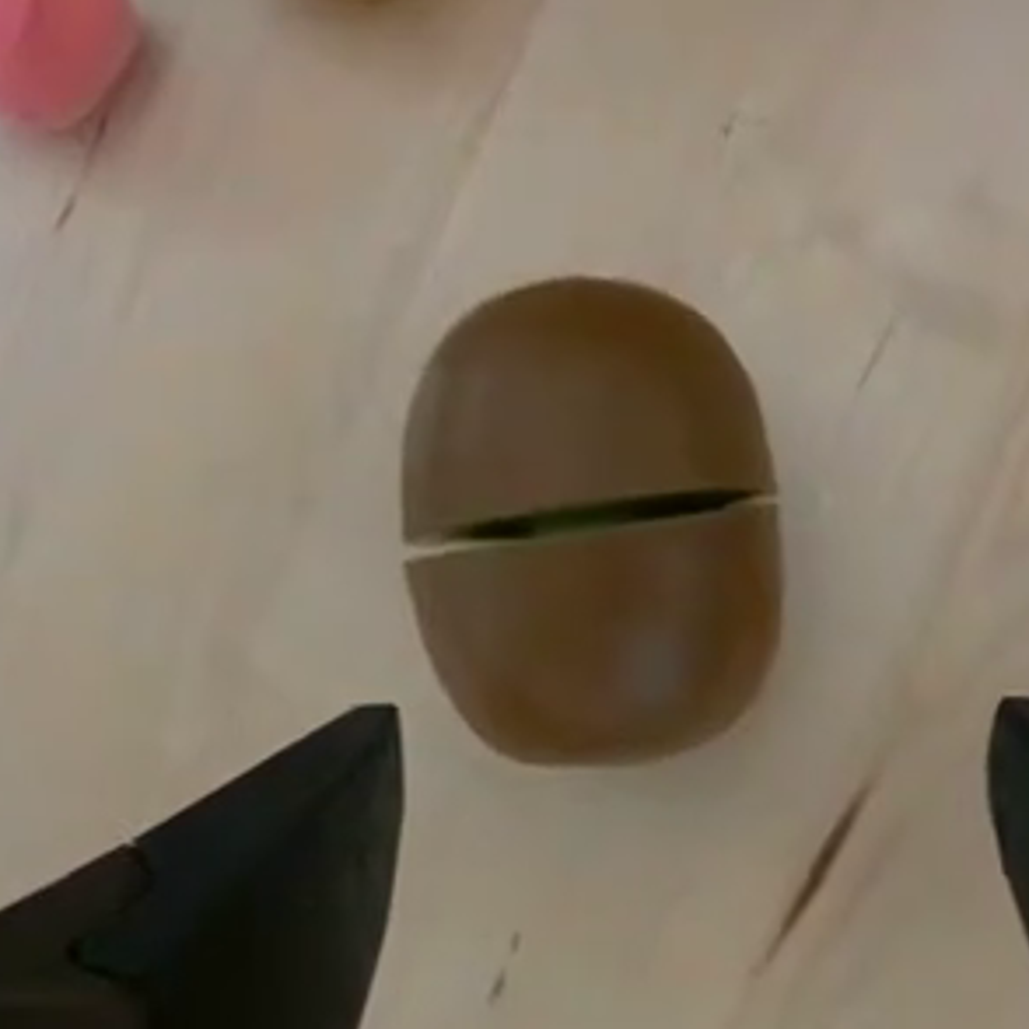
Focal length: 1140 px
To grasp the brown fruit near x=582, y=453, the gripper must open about 0.047 meters.
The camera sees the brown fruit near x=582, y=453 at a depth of 0.136 meters.
